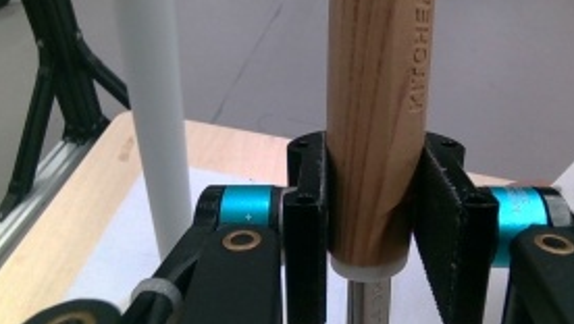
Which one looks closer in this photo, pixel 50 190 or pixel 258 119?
pixel 50 190

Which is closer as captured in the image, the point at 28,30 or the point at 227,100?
the point at 227,100

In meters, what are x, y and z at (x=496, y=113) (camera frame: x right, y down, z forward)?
(0.792, -0.185, 1.640)

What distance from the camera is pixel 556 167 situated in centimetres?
144.9

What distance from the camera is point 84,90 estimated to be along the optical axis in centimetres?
132.3

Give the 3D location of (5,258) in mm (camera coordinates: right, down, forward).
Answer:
(-658, 227, 1127)

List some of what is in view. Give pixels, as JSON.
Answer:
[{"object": "wooden handle", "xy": [373, 88]}]

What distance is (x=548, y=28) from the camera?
2.168m

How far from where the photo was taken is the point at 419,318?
1.428 ft

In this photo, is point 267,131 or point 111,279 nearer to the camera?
point 111,279

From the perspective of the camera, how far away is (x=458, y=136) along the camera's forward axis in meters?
1.527

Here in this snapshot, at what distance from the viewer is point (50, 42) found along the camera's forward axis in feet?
3.942

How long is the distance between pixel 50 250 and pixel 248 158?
0.236m

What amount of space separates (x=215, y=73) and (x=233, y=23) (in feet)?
1.210

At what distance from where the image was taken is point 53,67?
123.5 cm

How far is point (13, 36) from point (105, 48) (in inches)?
14.97

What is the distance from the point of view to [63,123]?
1.498 metres

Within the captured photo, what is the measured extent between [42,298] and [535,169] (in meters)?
1.457
